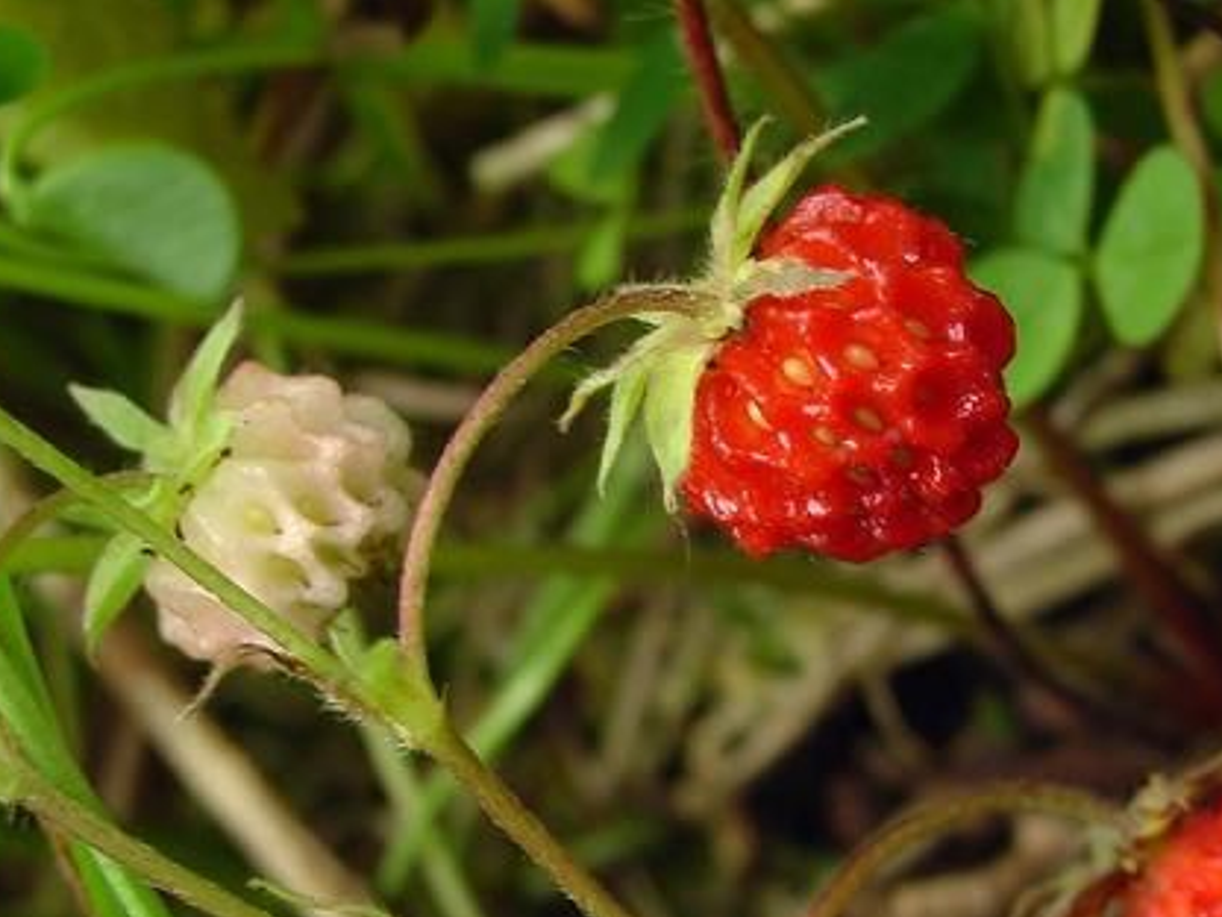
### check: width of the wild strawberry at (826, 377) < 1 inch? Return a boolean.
true

